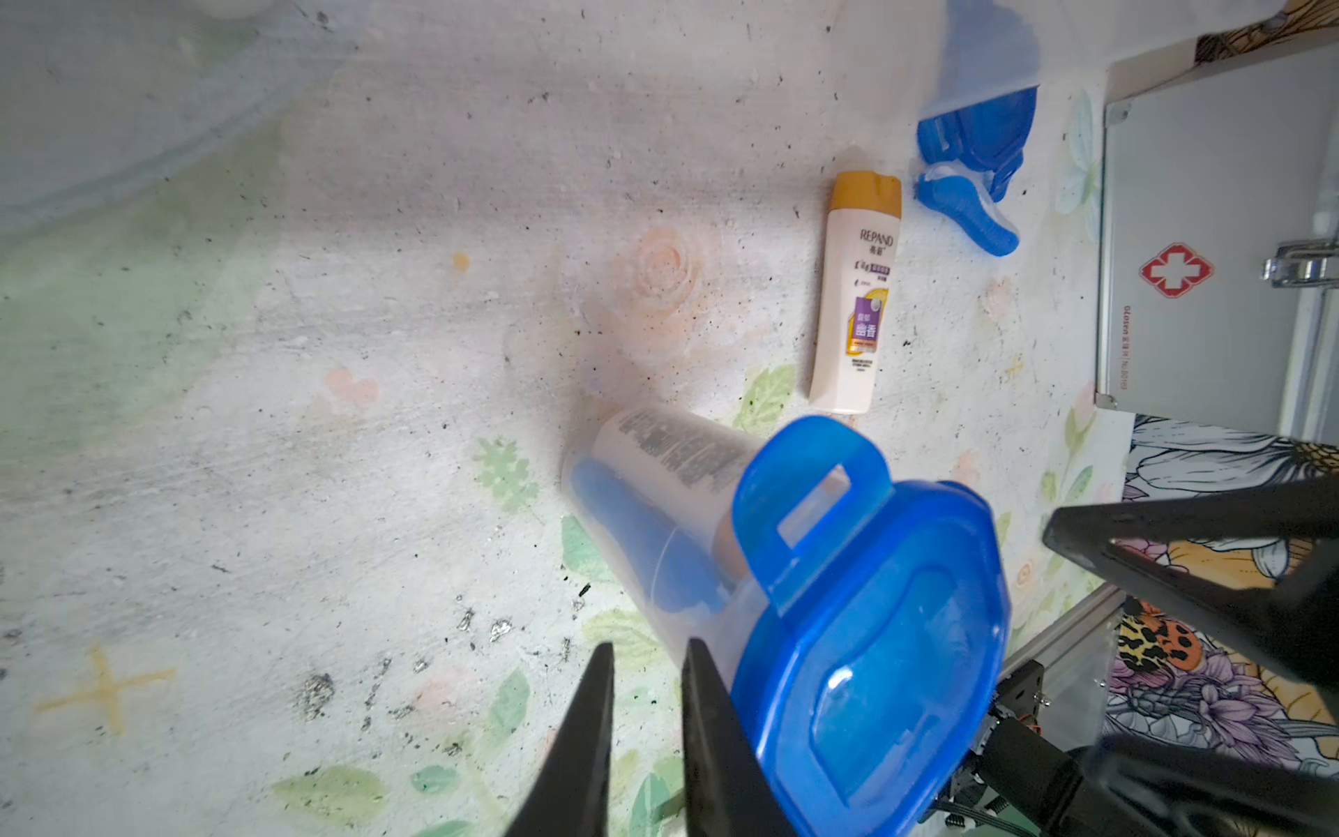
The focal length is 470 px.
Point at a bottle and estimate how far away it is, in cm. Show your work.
Location: (862, 216)
Opposite edges: (822, 289), (889, 295)
Apparent size = sqrt((889 - 822)^2 + (295 - 289)^2) = 67 px
Real size: about 3.7 cm
Depth = focal length * real size / apparent size = 470 * 3.7 / 67 = 26.0 cm
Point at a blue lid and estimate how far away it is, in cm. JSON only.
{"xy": [872, 660], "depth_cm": 9.8}
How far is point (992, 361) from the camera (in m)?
0.36
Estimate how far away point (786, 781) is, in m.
0.09
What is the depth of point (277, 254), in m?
0.16
